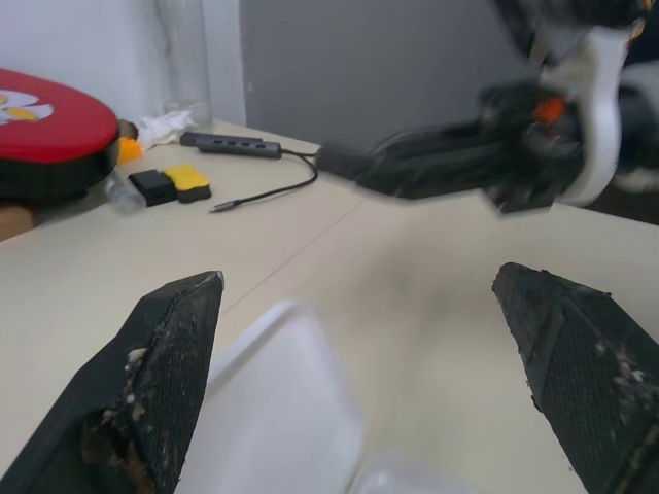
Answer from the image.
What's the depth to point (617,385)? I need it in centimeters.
about 6.2 centimeters

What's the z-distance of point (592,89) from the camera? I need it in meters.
about 0.165 meters

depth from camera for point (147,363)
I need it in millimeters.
about 62 millimeters

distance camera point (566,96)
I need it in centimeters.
about 17.5 centimeters

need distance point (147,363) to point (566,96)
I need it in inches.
about 7.5 inches

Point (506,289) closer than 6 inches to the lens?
yes

